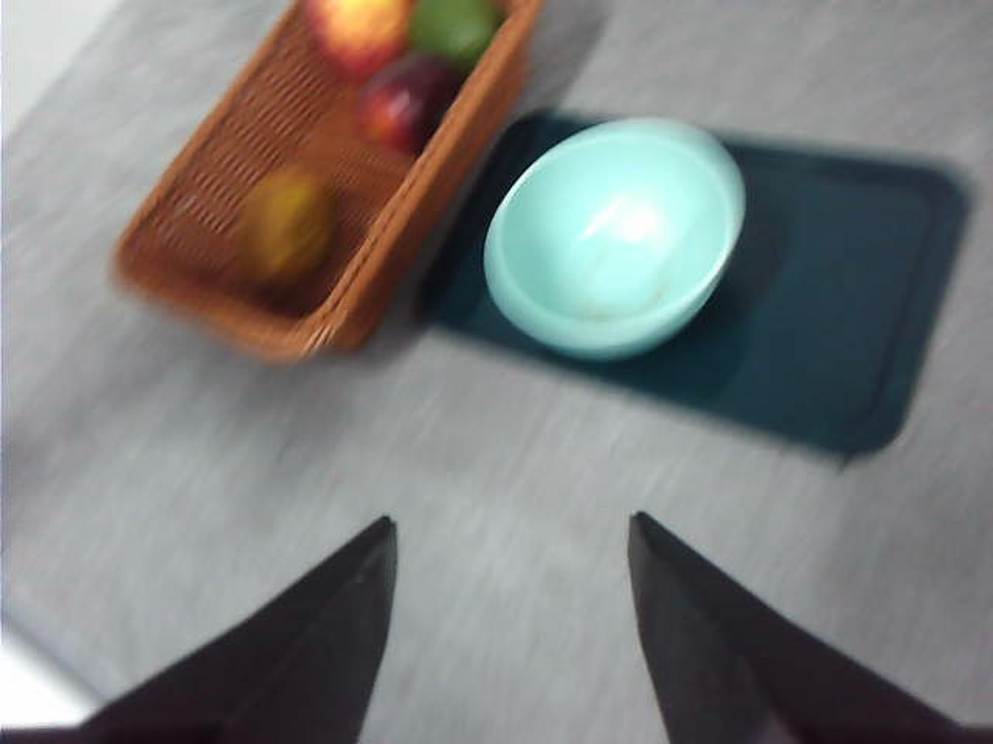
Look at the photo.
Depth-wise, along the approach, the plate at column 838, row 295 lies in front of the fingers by 232 millimeters.
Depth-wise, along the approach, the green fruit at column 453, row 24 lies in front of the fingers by 374 millimeters.
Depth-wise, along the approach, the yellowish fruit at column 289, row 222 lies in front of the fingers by 334 millimeters.
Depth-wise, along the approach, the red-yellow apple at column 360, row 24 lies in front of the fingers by 404 millimeters.
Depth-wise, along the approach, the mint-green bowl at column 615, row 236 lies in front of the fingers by 288 millimeters.
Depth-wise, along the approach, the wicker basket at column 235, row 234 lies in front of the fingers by 391 millimeters.
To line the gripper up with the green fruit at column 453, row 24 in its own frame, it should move 34 millimeters left and 114 millimeters up.
